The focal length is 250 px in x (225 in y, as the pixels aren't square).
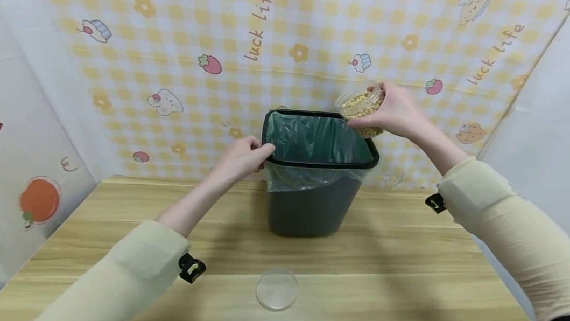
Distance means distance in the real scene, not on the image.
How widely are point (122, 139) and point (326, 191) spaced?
1.699 feet

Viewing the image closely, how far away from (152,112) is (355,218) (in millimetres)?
568

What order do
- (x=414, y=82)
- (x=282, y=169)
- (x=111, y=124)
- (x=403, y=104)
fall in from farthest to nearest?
(x=111, y=124)
(x=414, y=82)
(x=282, y=169)
(x=403, y=104)

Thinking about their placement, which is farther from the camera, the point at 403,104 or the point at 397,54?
the point at 397,54

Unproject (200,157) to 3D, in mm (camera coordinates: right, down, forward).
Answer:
(-224, -9, 701)

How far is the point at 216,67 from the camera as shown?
1.750 ft

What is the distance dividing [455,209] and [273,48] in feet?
1.479

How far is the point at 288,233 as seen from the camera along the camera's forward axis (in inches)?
23.33

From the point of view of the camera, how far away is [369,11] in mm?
466

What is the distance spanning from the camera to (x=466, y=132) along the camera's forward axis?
2.037 ft

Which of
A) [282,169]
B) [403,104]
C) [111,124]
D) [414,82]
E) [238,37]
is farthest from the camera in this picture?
[111,124]

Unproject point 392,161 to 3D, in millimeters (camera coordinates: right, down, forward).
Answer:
(310, 2, 696)

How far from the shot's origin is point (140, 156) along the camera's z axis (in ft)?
2.273

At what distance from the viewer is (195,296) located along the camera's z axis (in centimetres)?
47.2

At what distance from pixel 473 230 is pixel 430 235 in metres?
0.361

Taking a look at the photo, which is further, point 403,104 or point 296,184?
point 296,184

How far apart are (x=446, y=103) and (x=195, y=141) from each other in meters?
0.644

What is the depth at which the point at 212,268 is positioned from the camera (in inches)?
20.82

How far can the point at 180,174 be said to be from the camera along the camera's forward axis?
742mm

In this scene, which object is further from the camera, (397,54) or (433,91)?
(433,91)

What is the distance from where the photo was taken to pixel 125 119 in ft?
2.042

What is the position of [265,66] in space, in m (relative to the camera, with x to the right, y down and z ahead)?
(-0.039, -0.218, 0.531)

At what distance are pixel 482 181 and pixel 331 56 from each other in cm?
38.3
